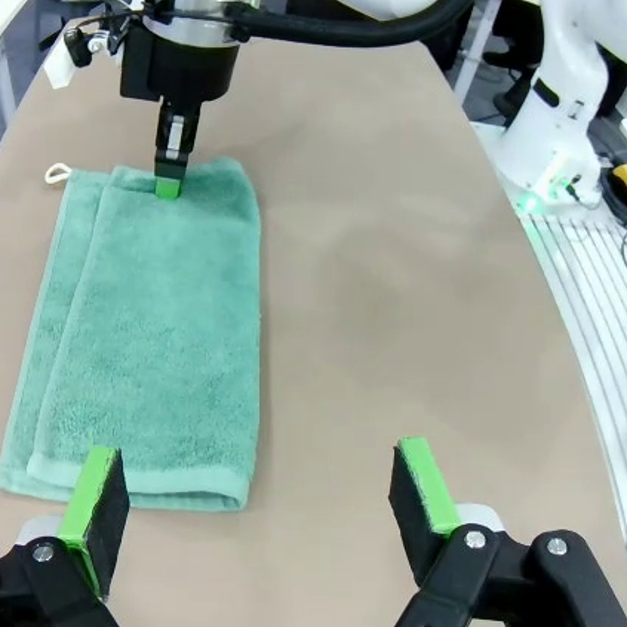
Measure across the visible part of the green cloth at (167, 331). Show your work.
True size ≈ 18.9 cm
Opposite edges: (33, 321), (258, 339)
Size in pixels = sqrt((258 - 33)^2 + (339 - 321)^2) = 226 px
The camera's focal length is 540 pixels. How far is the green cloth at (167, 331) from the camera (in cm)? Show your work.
Distance from the camera = focal length * true size / size in pixels = 540 * 18.9 / 226 = 45.2 cm
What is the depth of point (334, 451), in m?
0.39
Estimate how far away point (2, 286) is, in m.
0.44
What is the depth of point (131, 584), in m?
0.32
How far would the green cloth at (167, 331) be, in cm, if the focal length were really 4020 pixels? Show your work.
Distance from the camera = focal length * true size / size in pixels = 4020 * 18.9 / 226 = 336.2 cm
